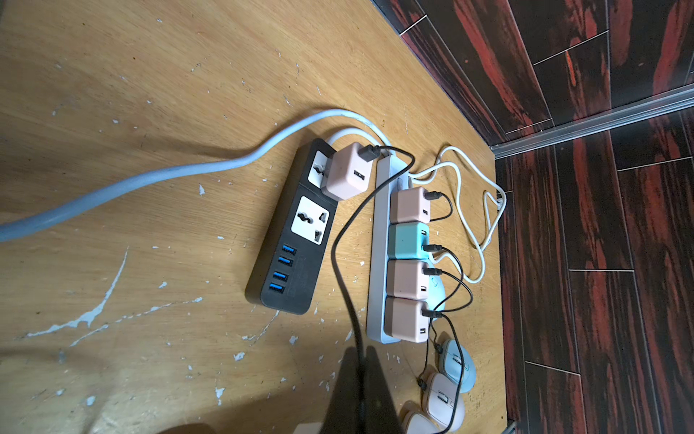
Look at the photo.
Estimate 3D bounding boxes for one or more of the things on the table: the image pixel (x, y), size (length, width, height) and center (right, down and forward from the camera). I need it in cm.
1. black power strip: [284, 274], [15.0, 5.2, 3.3], [-4.7, 0.5, 23.8] cm

